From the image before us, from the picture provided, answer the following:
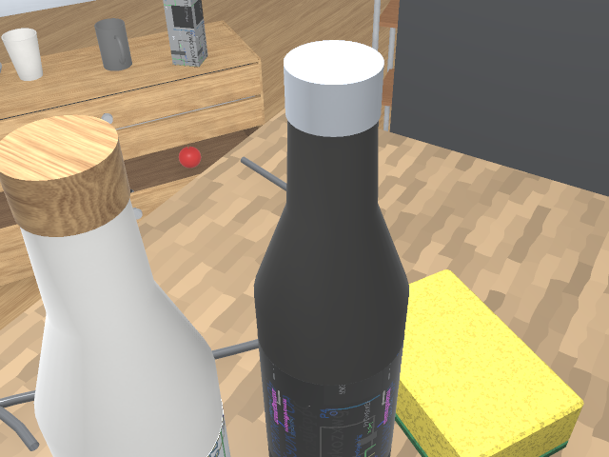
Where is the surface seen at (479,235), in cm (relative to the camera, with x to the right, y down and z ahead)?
(12.9, 0.5, 49.1)

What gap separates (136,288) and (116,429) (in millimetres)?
45

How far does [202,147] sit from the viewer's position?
6.269ft

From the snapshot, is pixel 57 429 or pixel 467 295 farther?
pixel 467 295

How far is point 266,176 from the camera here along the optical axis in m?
0.547

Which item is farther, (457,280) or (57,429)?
(457,280)

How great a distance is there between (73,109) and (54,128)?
1.495m

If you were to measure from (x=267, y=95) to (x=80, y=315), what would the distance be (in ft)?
7.975

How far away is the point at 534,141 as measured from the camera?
0.824 metres

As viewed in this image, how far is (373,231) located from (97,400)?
0.336ft

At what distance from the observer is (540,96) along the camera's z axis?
0.788 m

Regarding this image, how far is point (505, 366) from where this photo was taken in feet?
1.144

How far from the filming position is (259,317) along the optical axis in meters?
0.252

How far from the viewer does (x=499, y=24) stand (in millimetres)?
766

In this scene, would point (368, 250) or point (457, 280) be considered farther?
point (457, 280)

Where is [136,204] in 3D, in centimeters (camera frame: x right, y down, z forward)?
(-40.9, -5.9, 162.0)

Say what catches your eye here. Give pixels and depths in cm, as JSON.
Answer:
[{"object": "sponge", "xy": [476, 381], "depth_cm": 34.1}]

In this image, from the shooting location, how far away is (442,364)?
0.350 meters
